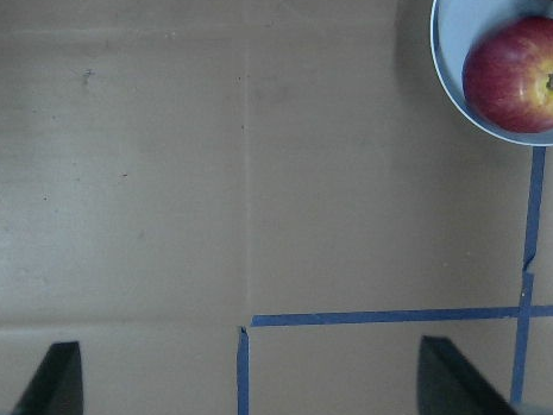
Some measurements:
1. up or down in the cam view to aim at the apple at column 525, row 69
Judging by the wrist camera, the tool tip reaches alignment with the apple at column 525, row 69 by moving up.
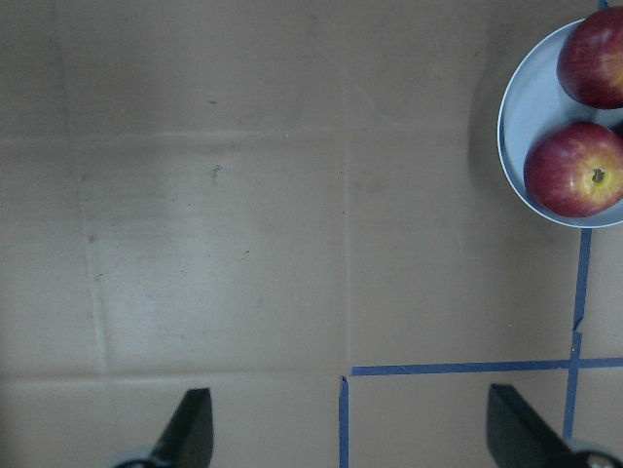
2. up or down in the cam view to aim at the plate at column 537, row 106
Judging by the wrist camera, the tool tip reaches alignment with the plate by moving up.
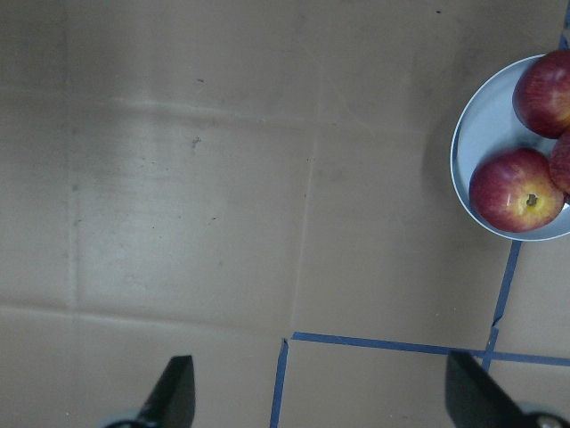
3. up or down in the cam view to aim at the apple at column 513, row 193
Judging by the wrist camera, the tool tip reaches alignment with the apple at column 513, row 193 by moving up.
